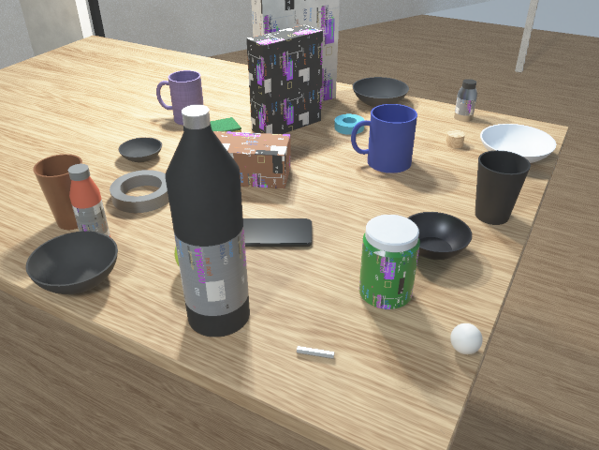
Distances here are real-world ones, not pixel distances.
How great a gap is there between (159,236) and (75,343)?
3.950 feet

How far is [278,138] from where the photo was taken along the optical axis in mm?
1104

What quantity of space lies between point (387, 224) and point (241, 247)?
20.6cm

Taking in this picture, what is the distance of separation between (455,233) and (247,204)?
36.9 centimetres

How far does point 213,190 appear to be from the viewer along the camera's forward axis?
2.117 ft

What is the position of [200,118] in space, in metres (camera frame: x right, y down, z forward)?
(-0.108, -0.116, 0.624)

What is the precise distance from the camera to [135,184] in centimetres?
109.0

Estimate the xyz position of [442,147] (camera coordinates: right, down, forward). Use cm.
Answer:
(30.4, -16.5, 122.2)

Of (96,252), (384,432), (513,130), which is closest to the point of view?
(384,432)

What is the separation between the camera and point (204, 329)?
77.0cm

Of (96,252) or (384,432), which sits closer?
(384,432)

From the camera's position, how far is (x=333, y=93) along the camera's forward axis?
4.693 ft

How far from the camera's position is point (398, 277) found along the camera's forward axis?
2.553ft

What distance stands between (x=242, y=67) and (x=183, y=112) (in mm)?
1054

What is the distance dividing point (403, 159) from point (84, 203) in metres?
0.60

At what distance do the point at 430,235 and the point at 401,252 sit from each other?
21.4cm

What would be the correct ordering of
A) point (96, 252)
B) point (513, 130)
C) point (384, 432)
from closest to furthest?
point (384, 432) → point (96, 252) → point (513, 130)

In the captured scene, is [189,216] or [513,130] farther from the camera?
[513,130]

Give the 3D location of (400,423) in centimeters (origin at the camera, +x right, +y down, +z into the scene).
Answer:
(11.7, 23.0, 66.5)

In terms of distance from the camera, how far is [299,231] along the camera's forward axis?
962 millimetres

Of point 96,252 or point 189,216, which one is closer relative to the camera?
point 189,216

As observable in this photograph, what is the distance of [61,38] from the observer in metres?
1.92

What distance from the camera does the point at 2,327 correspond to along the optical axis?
2.03m
